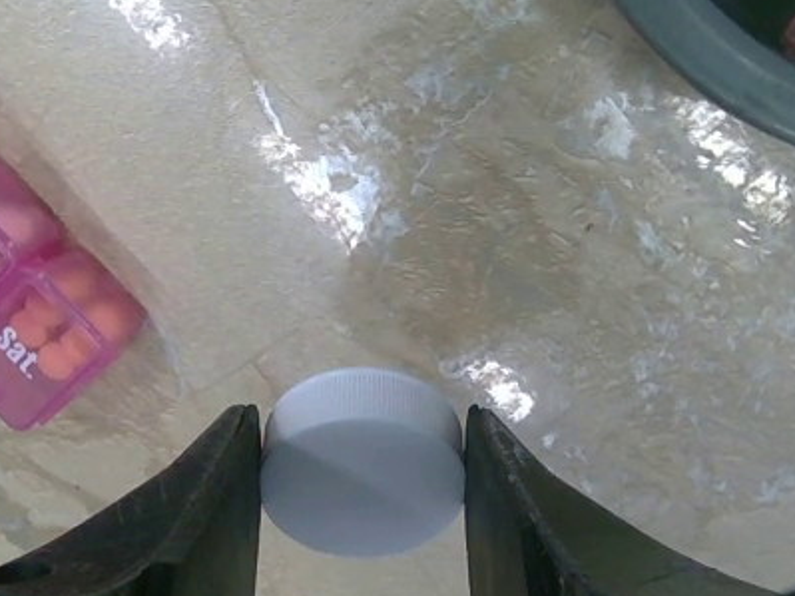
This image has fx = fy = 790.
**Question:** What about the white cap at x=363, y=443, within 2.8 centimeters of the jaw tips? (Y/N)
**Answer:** Y

